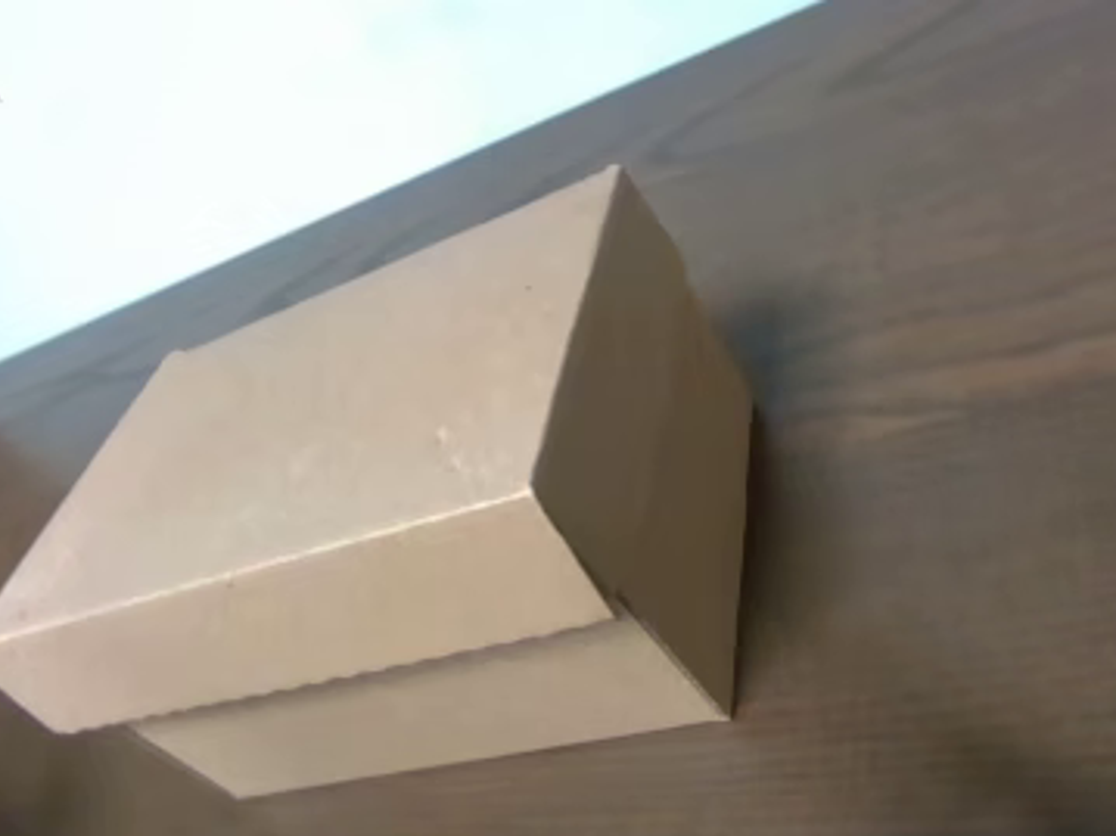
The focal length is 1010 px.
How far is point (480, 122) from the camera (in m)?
0.642
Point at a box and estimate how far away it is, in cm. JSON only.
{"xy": [377, 570], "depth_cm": 22.7}
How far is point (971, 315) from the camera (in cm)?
33.1
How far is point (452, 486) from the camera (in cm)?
21.9
